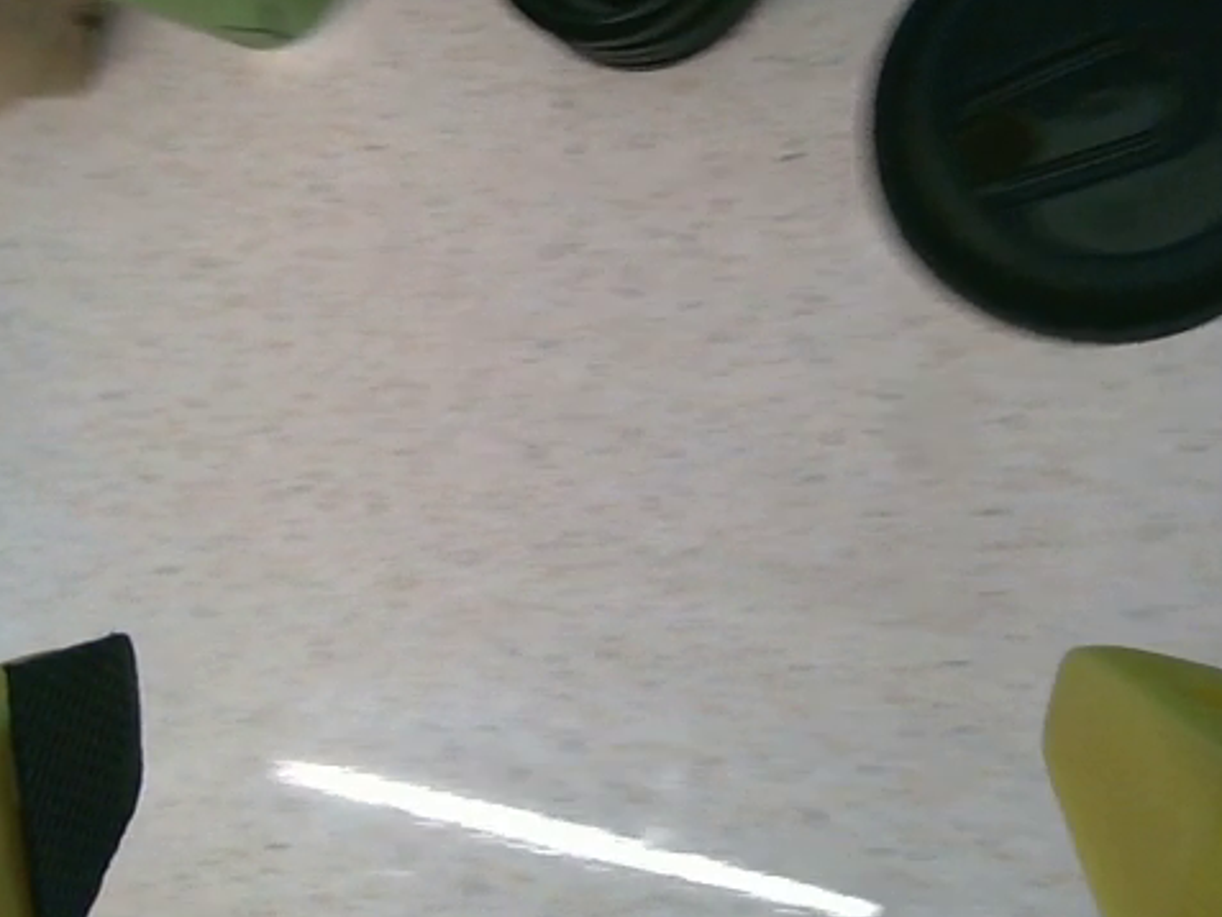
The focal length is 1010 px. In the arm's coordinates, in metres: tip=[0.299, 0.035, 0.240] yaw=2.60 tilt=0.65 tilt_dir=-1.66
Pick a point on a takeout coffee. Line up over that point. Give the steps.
Takeout coffee: pixel (1115, 111)
Where the gripper would land: (815, 517)
Gap right in the picture ~ 0.070 m
Gap up in the picture ~ 0.084 m
Picture right, in the arm's axes = (cos(yaw), sin(yaw)) = (cos(2.60), sin(2.60)) = (-0.857, 0.516)
Picture up, in the arm's axes = (-sin(yaw), cos(yaw)) = (-0.516, -0.857)
Move = gap right * picture right + gap up * picture up = 0.070 * (-0.857, 0.516) + 0.084 * (-0.516, -0.857) = (-0.103, -0.036) m
Goal = tip + move = (0.299, 0.035) + (-0.103, -0.036) = (0.196, -0.001) m
Distance to move = sqrt((-0.103)**2 + (-0.036)**2) = 0.109 m
Already lined up (within 0.02 m)? 0.109 >= 0.02, so no
